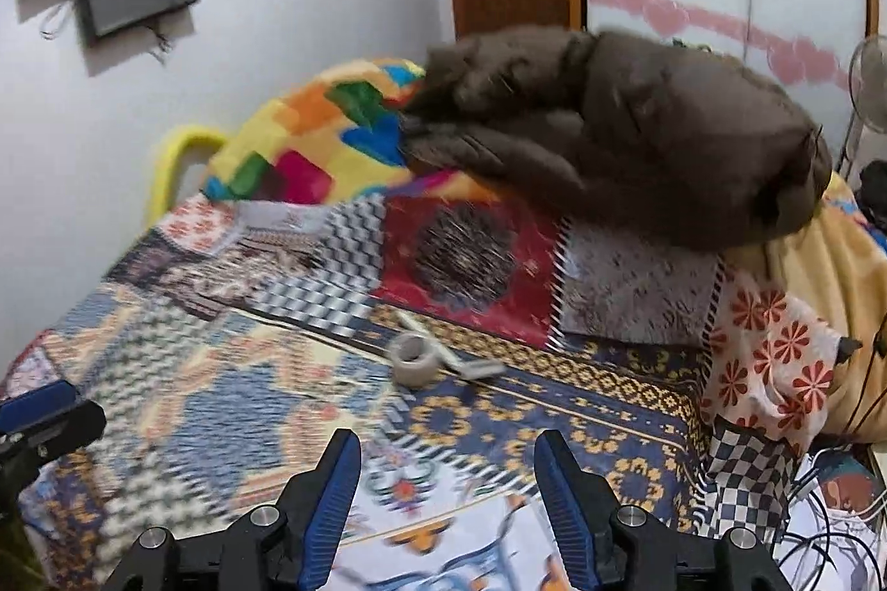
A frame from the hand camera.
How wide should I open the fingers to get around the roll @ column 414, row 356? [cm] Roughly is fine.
Roughly 4 cm.
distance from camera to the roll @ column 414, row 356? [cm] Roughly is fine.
The roll @ column 414, row 356 sits about 31 cm away.
